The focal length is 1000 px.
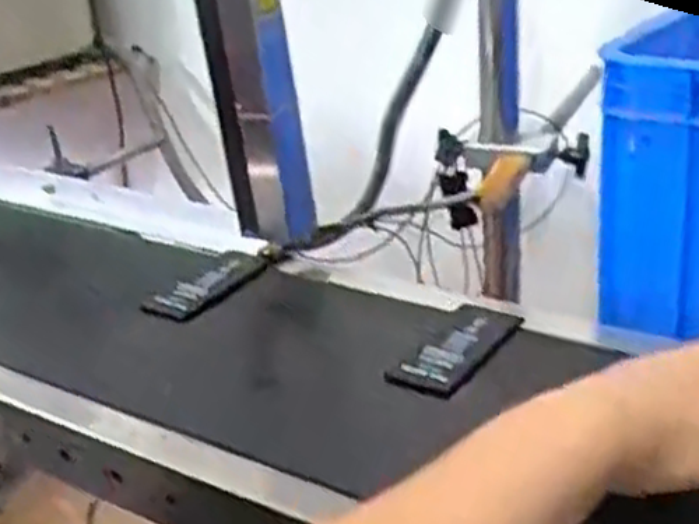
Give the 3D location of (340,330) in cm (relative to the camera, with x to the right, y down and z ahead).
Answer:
(-0.7, 5.2, 76.8)

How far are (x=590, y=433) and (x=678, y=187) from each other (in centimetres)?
37.8

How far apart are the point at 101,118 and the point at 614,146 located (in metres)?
0.964

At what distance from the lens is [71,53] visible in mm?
1508

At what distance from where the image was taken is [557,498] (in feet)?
1.273

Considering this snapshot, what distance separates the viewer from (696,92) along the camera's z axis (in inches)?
27.80

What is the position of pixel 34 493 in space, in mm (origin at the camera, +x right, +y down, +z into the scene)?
(-503, 370, 1594)

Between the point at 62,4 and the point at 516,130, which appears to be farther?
the point at 62,4

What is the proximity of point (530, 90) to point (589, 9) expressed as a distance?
10.7 cm

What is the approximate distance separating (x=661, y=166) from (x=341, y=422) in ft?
1.017

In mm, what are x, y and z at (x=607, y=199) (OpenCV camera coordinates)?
(197, -48, 773)

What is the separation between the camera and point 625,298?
799mm

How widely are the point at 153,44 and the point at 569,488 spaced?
1.371 metres

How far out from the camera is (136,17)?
1585mm

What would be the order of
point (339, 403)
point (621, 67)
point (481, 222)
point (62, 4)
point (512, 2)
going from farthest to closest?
1. point (62, 4)
2. point (481, 222)
3. point (512, 2)
4. point (339, 403)
5. point (621, 67)

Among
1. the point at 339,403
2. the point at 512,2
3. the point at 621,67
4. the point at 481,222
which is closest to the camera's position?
the point at 621,67

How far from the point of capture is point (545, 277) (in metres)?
1.074

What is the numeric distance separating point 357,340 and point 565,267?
1.224 ft

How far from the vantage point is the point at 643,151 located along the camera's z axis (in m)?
0.744

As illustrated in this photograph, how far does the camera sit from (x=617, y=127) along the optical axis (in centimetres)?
75.2

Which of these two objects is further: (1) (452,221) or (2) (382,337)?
(1) (452,221)

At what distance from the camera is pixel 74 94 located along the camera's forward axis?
144.0cm

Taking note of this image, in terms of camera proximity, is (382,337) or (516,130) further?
(516,130)
